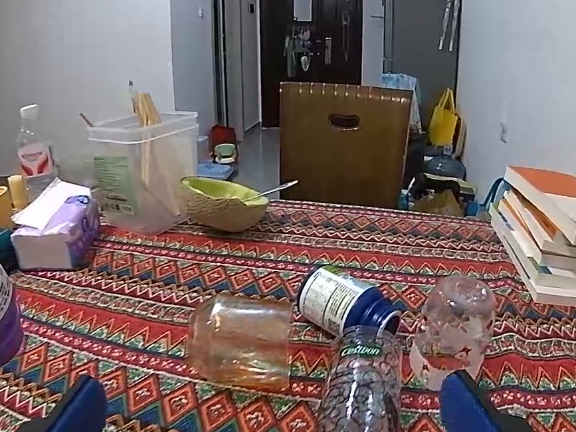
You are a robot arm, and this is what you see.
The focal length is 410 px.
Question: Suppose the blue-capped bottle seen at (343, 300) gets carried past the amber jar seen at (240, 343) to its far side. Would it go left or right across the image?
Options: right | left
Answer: left

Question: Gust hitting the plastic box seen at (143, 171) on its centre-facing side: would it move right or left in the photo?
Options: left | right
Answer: left

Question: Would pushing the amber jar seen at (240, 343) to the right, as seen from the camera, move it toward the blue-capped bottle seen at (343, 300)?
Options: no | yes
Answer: yes

